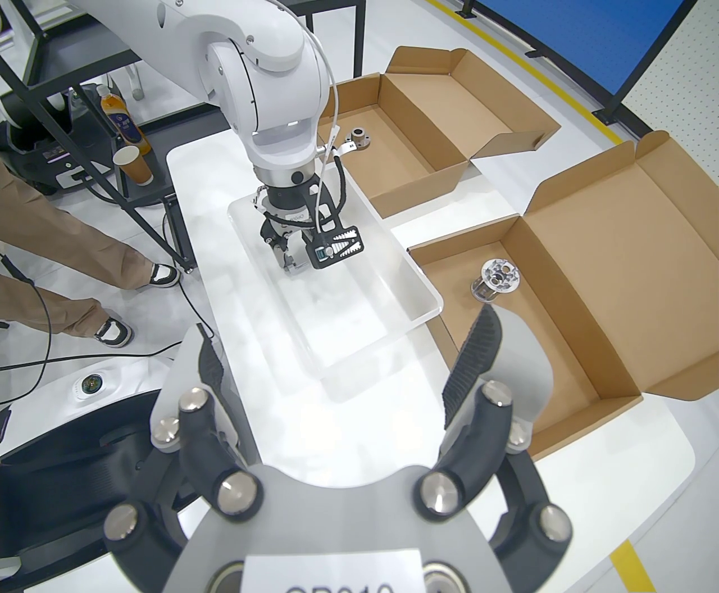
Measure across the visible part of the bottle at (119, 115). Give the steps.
Physical size ≈ 22.6 cm
Endpoints: (97, 85), (147, 152)
Apparent size = sqrt((147 - 97)^2 + (152 - 85)^2) = 84 px
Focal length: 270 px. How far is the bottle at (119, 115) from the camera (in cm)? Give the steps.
Distance = focal length * physical size / apparent size = 270 * 22.6 / 84 = 72.6 cm
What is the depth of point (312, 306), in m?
0.439
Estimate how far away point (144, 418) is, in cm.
69.0
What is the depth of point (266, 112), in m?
0.238
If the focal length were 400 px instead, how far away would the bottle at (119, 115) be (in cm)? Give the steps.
Distance = focal length * physical size / apparent size = 400 * 22.6 / 84 = 107.6 cm
